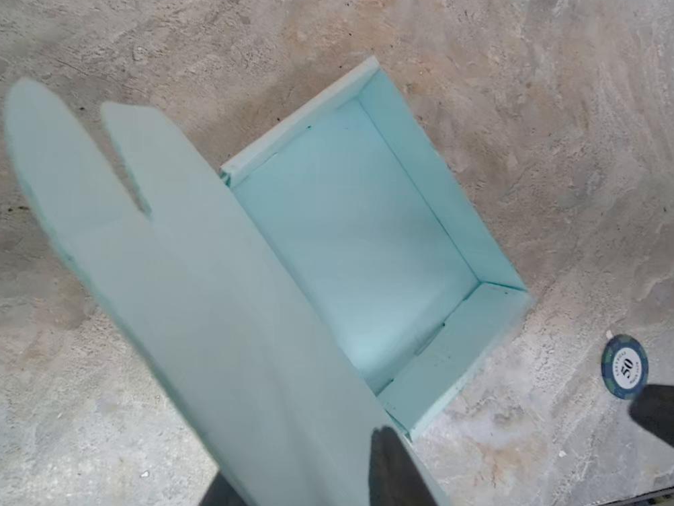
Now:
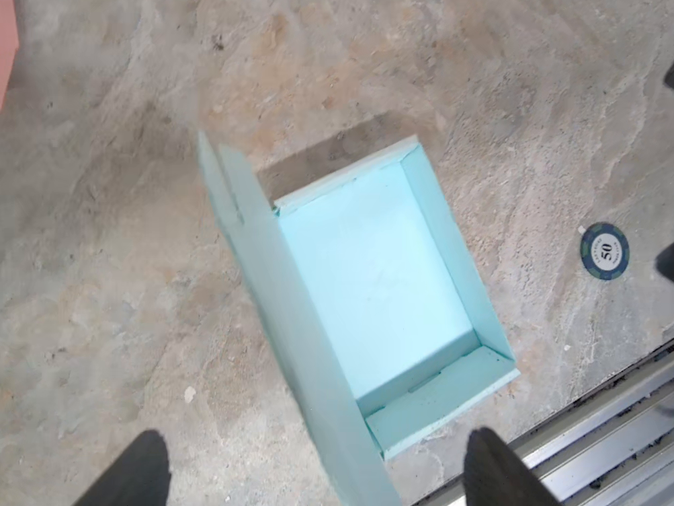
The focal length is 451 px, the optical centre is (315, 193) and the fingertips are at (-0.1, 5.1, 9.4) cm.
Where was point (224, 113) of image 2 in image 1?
[306, 44]
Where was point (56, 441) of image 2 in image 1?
out of view
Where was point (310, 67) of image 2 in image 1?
[407, 45]
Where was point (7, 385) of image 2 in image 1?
out of view
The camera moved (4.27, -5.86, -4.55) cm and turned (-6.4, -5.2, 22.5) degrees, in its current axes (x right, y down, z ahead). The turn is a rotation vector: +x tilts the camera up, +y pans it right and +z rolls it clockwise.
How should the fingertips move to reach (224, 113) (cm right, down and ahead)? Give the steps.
Same point in image 1: (306, 44)
Lens distortion: small
With the camera's turn undone = (306, 44) rotated by (6.4, 5.2, -22.5) degrees = (278, -5)
Disparity in y = -5 − 113 = -118 px
Pixels from centre = -5 − 193 = -198 px
Depth = (focal length × move down − pixels from centre × move ahead) / disparity = (451 × (-5.86) − (-198) × (-4.55)) / (-118) = (-2642.86 − 900.9) / (-118) = -3543.76 / (-118) = 30.0 cm
Right of the camera ≈ -6.1 cm
Down from the camera ≈ -5.0 cm
From the fingertips = (right, down, depth) − fingertips = (-6.1, -5.0, 30.0) − (-0.1, 5.1, 9.4) = (-6.0, -10.1, 20.6) cm
Is that point where the fingertips would close? no
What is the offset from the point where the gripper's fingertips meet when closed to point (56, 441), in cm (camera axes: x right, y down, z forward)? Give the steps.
Same point in image 1: out of view, so can't triangulate
Depth by eye ≈ 27.6 cm
Right of the camera ≈ -15.8 cm
Down from the camera ≈ 14.1 cm
From the fingertips = (right, down, depth) − fingertips = (-15.8, 14.1, 27.6) − (-0.1, 5.1, 9.4) = (-15.7, 9.0, 18.2) cm
Is that point where the fingertips would close? no
